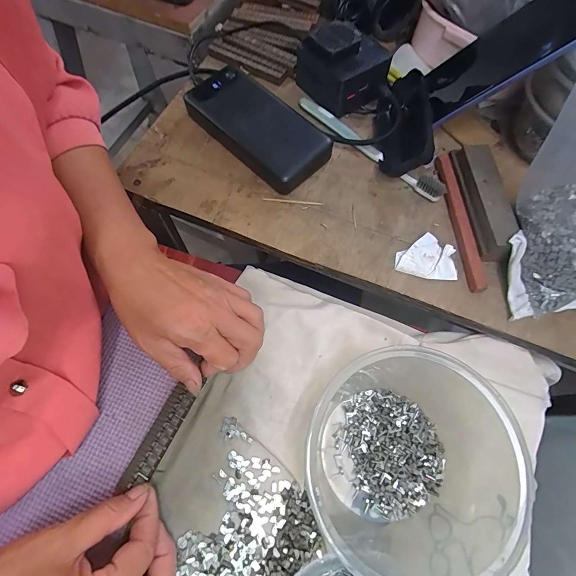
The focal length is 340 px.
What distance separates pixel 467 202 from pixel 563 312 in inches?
4.96

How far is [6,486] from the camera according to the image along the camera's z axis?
24.3 cm

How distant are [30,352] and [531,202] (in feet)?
1.36

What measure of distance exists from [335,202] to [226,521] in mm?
286

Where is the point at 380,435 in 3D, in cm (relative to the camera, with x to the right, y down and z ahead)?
(7.6, 12.1, 28.1)

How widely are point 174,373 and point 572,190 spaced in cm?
37.1

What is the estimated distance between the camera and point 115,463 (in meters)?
0.27

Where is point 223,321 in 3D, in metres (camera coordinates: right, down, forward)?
(-0.050, 0.025, 0.261)

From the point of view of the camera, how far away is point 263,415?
0.940 feet

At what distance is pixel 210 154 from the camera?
358 mm

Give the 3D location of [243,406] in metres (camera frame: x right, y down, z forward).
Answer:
(-0.037, 0.100, 0.288)

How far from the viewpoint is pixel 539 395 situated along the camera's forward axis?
11.96 inches

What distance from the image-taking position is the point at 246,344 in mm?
267

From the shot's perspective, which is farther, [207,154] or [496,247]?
[207,154]

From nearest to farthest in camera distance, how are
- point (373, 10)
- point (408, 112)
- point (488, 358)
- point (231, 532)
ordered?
point (231, 532), point (488, 358), point (408, 112), point (373, 10)

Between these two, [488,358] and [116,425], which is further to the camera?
[488,358]

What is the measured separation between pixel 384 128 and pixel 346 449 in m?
0.33

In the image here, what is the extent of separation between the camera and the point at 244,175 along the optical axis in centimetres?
35.1

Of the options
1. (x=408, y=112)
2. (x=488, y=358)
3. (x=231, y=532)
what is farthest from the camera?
(x=408, y=112)

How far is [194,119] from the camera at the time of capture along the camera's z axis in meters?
0.37

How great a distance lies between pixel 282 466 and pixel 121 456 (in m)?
0.13

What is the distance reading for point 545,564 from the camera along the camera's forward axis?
0.42 m

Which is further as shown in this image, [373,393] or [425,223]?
[425,223]
